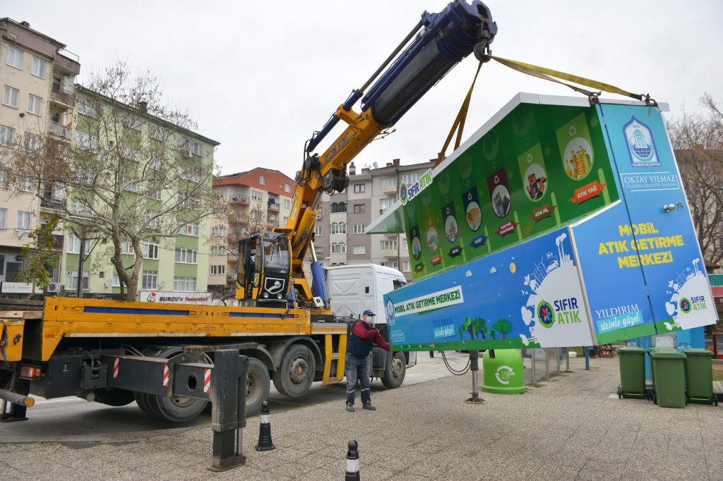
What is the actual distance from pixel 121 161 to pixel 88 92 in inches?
122

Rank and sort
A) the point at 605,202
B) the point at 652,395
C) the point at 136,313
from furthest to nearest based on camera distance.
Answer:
the point at 652,395 > the point at 136,313 > the point at 605,202

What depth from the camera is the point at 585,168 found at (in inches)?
198

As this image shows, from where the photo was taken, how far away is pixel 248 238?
11.0 meters

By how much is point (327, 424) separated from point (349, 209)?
53885 millimetres

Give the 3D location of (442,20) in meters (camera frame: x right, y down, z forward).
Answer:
(1.21, -3.30, 7.73)

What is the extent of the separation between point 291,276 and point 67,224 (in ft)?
63.9

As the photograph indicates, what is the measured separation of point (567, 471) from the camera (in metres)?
5.56

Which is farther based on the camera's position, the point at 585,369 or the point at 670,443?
the point at 585,369

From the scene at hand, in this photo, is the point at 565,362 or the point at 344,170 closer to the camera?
the point at 344,170

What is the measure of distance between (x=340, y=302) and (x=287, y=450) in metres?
7.10

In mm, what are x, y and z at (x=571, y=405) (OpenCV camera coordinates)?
(4007, 3159, 9820)

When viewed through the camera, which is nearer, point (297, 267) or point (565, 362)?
point (297, 267)

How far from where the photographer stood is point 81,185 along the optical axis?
20312mm

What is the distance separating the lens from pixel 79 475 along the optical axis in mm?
5242

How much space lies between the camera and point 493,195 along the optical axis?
6.78 meters

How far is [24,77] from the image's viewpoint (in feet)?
110

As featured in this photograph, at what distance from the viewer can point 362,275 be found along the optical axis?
13055mm

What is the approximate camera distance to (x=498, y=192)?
667 cm

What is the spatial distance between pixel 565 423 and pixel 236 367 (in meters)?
5.43

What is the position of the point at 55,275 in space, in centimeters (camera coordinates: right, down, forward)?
(-2001, 229, 3366)

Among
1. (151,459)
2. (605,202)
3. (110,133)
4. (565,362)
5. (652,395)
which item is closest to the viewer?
(605,202)

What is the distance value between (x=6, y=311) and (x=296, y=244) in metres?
6.21
